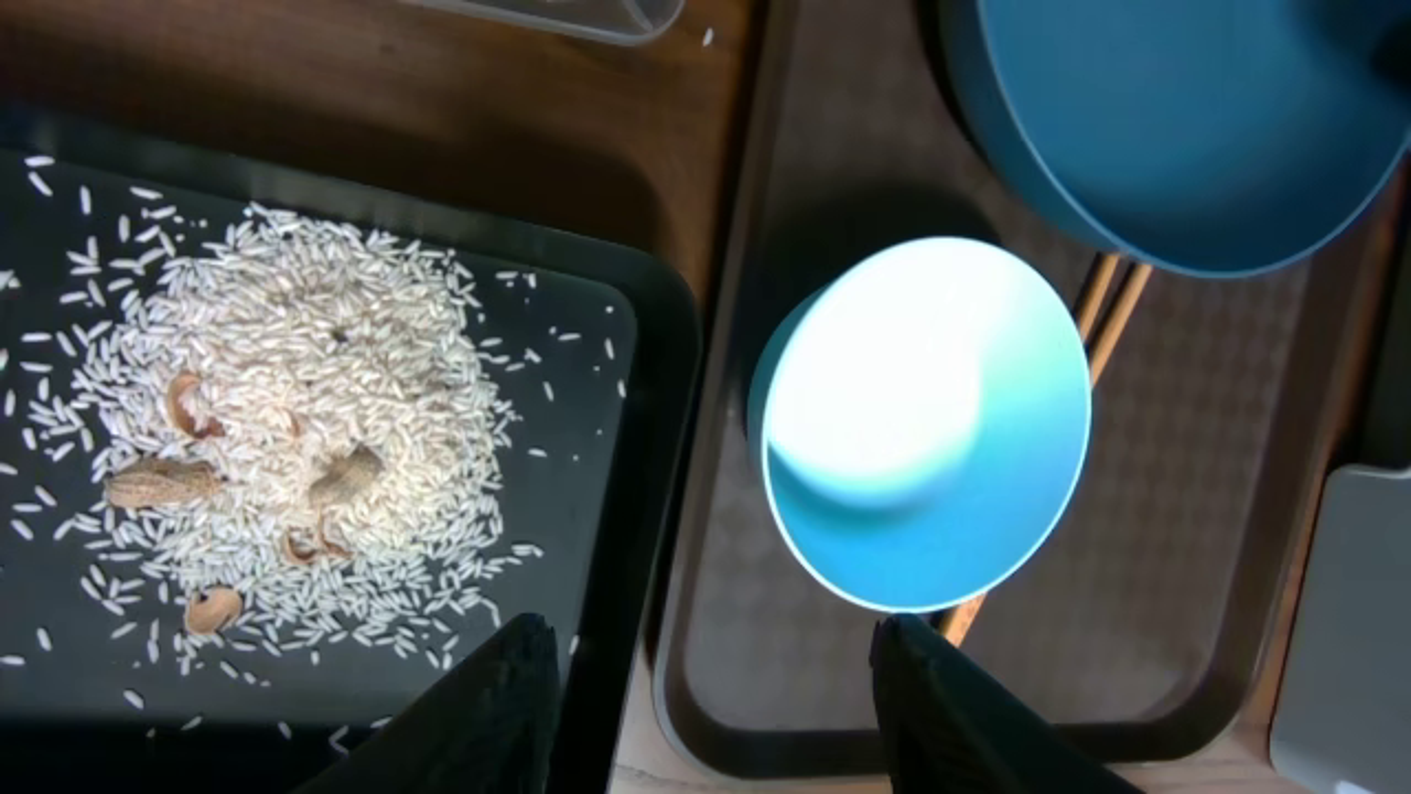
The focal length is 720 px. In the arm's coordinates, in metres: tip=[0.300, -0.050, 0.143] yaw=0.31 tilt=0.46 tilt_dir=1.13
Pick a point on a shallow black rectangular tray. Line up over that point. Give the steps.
Shallow black rectangular tray: pixel (71, 731)
Going straight down, the gripper lands at: (564, 445)
Gap right in the image ≈ -0.141 m
Gap up in the image ≈ -0.078 m
Image right, in the arm's axes = (cos(yaw), sin(yaw)) = (cos(0.31), sin(0.31)) = (0.952, 0.305)
Image up, in the arm's axes = (-sin(yaw), cos(yaw)) = (-0.305, 0.952)
Move = gap right × image right + gap up × image up = -0.141 × (0.952, 0.305) + (-0.078) × (-0.305, 0.952) = (-0.110, -0.117) m
Target = tip + move = (0.300, -0.050) + (-0.110, -0.117) = (0.190, -0.167) m
Distance to move = √((-0.110)² + (-0.117)²) = 0.161 m
Lined up before moving (within 0.02 m)? 0.161 ≥ 0.02, so no
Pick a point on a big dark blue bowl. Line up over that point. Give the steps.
Big dark blue bowl: pixel (1187, 122)
Going straight down, the gripper lands at: (564, 445)
Gap right in the image ≈ 0.240 m
Gap up in the image ≈ 0.120 m
Image right, in the arm's axes = (cos(yaw), sin(yaw)) = (cos(0.31), sin(0.31)) = (0.952, 0.305)
Image up, in the arm's axes = (-sin(yaw), cos(yaw)) = (-0.305, 0.952)
Move = gap right × image right + gap up × image up = 0.240 × (0.952, 0.305) + 0.120 × (-0.305, 0.952) = (0.192, 0.187) m
Target = tip + move = (0.300, -0.050) + (0.192, 0.187) = (0.492, 0.137) m
Distance to move = √(0.192² + 0.187²) = 0.268 m
Lined up before moving (within 0.02 m)? 0.268 ≥ 0.02, so no
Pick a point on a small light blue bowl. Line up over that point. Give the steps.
Small light blue bowl: pixel (918, 532)
Going straight down, the gripper lands at: (564, 445)
Gap right in the image ≈ 0.125 m
Gap up in the image ≈ -0.036 m
Image right, in the arm's axes = (cos(yaw), sin(yaw)) = (cos(0.31), sin(0.31)) = (0.952, 0.305)
Image up, in the arm's axes = (-sin(yaw), cos(yaw)) = (-0.305, 0.952)
Move = gap right × image right + gap up × image up = 0.125 × (0.952, 0.305) + (-0.036) × (-0.305, 0.952) = (0.130, 0.004) m
Target = tip + move = (0.300, -0.050) + (0.130, 0.004) = (0.430, -0.046) m
Distance to move = √(0.130² + 0.004²) = 0.130 m
Lined up before moving (within 0.02 m)? 0.130 ≥ 0.02, so no
